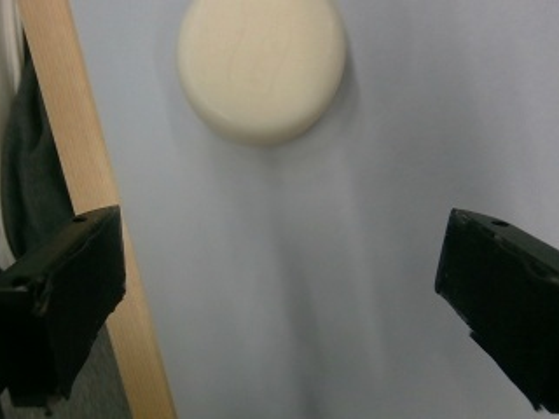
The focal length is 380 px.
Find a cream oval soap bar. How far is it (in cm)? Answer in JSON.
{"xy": [262, 48], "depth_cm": 13.6}
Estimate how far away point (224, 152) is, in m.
0.178
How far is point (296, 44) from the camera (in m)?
0.135
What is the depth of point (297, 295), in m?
0.183
